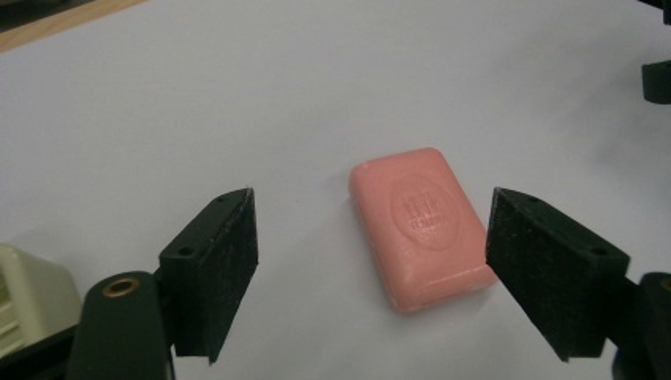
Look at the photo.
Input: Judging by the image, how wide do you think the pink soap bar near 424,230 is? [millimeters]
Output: approx. 52mm
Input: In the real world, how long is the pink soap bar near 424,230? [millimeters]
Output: approx. 74mm
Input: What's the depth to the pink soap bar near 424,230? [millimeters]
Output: approx. 157mm
